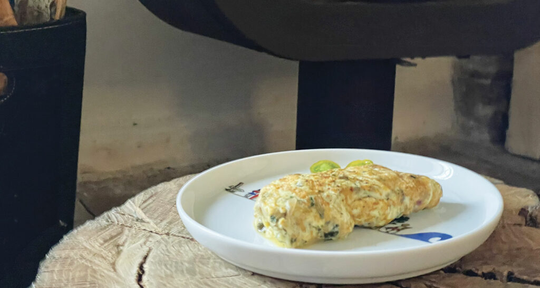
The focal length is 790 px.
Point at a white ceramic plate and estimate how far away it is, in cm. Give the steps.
Position in the image: (363, 243)
Edges: (182, 217), (495, 224)
Size in pixels = √((495 − 182)² + (224 − 217)²) = 313 px
True size ≈ 22.3 cm
Distance from the camera = focal length × true size / size in pixels = 790 × 22.3 / 313 = 56.3 cm
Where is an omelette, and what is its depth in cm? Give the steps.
Position in the image: (339, 203)
Edges: (255, 216), (440, 185)
Size in pixels = √((440 − 255)² + (216 − 185)²) = 188 px
True size ≈ 13.2 cm
Distance from the camera = focal length × true size / size in pixels = 790 × 13.2 / 188 = 55.5 cm
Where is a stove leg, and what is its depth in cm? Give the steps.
Position in the image: (345, 105)
Edges: (296, 117), (392, 92)
Size in pixels = √((392 − 296)² + (117 − 92)²) = 99 px
True size ≈ 11.8 cm
Distance from the camera = focal length × true size / size in pixels = 790 × 11.8 / 99 = 94.2 cm
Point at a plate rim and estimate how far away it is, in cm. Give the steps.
Position in the image: (340, 253)
Edges: (179, 210), (500, 216)
Size in pixels = √((500 − 179)² + (216 − 210)²) = 321 px
True size ≈ 20.4 cm
Distance from the camera = focal length × true size / size in pixels = 790 × 20.4 / 321 = 50.2 cm
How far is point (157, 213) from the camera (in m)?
0.66
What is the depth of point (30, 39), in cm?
72.9
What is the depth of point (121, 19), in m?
1.07
